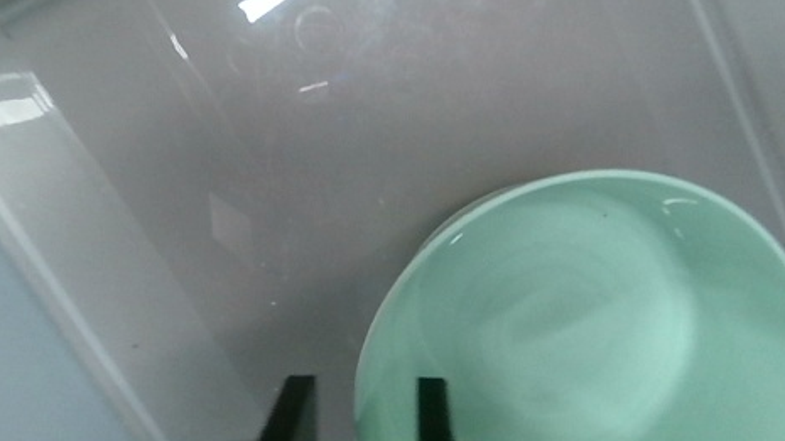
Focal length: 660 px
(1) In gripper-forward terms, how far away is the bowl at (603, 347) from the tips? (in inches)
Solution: ~1.6 in
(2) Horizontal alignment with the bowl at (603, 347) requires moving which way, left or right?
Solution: right
